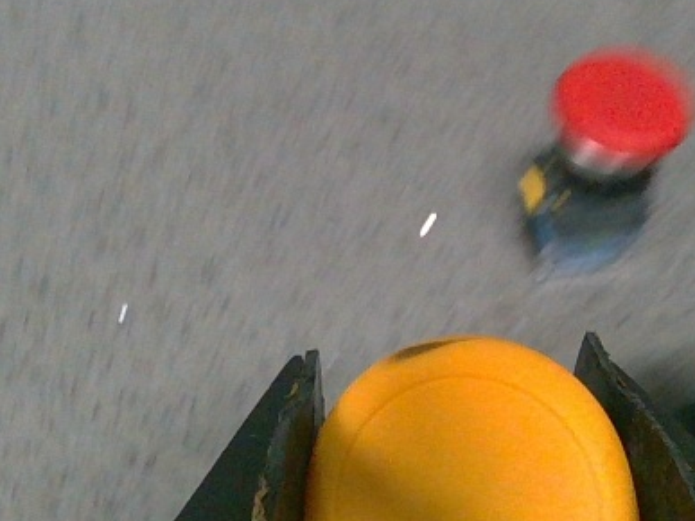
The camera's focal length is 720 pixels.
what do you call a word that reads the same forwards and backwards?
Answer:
a palindrome
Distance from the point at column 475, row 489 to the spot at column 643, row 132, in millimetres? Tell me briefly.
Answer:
I get 149 millimetres.
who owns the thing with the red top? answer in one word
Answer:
unknown
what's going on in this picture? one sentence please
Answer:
a gripper's dark fingers are around a rounded orange object, with a small red-topped container standing on a speckled grey surface nearby.
